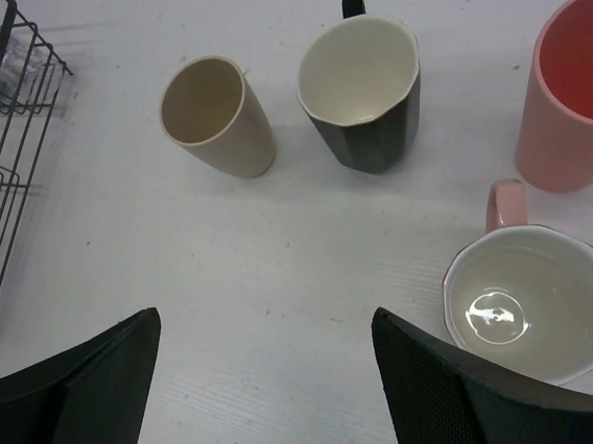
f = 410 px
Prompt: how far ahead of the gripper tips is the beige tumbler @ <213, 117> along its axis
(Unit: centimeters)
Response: Around 26.0 cm

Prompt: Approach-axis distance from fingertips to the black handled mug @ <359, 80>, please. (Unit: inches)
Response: Around 7.8 in

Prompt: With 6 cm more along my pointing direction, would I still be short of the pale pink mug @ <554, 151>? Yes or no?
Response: Yes

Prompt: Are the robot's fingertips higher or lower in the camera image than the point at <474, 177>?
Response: Lower

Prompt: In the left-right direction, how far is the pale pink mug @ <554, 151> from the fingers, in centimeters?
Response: 18.0 cm to the right

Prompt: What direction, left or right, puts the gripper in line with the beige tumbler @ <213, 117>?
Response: Left

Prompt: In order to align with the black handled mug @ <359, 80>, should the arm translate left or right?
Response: Right

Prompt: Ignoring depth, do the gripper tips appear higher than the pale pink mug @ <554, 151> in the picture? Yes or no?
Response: No

